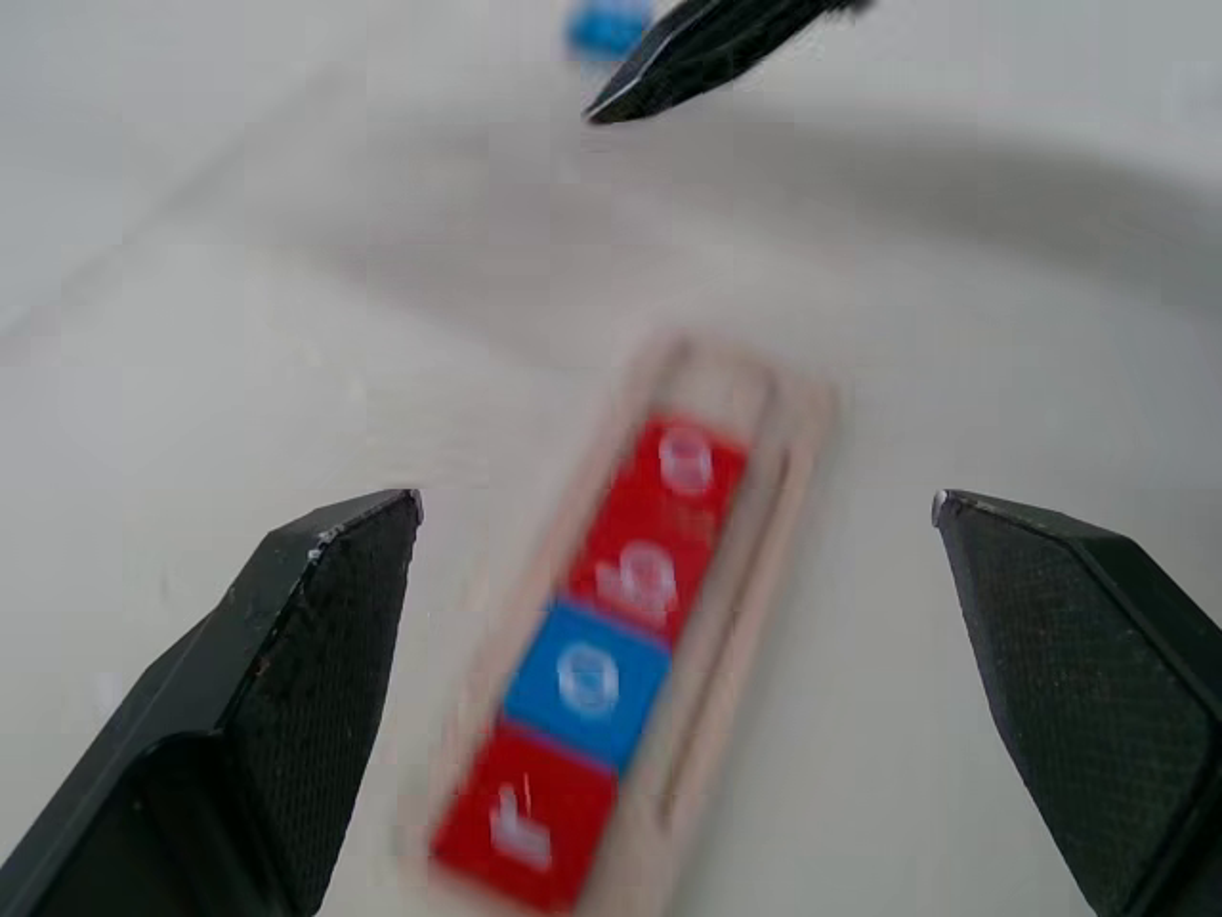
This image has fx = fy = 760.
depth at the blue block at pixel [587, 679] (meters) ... 0.174
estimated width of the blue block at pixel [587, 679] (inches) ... 1.2
